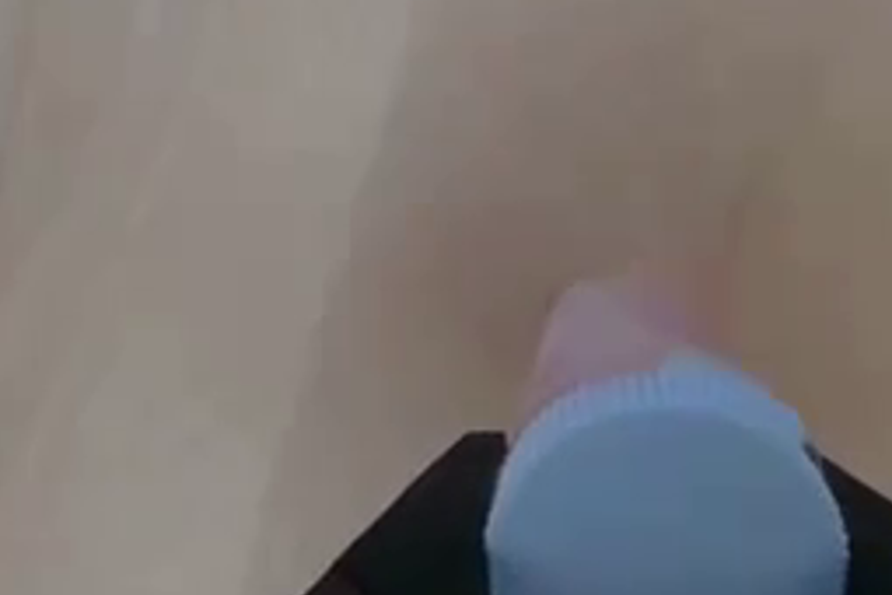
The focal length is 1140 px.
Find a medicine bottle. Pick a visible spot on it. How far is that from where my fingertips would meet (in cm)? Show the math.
Where the fingertips would meet: pixel (633, 483), depth ≈ 11.0 cm
Medicine bottle: pixel (662, 544), depth ≈ 8.2 cm
Forward = object depth - fingertip depth = 8.2 - 11.0 = -2.8 cm
Right of the fingertips ≈ 0.0 cm
Down from the fingertips ≈ 0.0 cm
Straight-line distance = sqrt(forward^2 + right^2 + down^2) = sqrt((-2.8)^2 + 0.0^2 + 0.0^2) = 2.8 cm
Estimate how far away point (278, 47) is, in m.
0.147
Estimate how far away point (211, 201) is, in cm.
15.1
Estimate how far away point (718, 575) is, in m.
0.082
